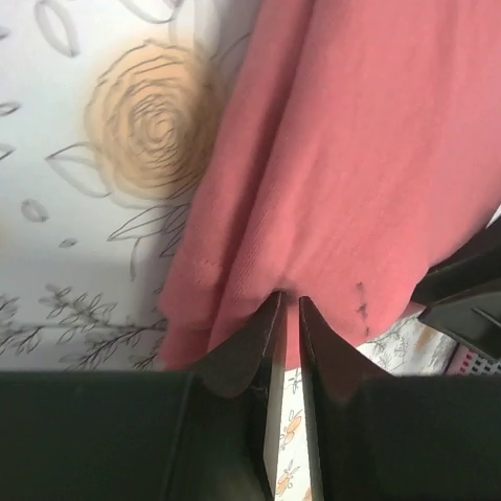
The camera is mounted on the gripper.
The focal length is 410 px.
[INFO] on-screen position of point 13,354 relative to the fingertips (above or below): below
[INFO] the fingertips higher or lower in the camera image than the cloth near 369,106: lower
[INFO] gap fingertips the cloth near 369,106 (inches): 3
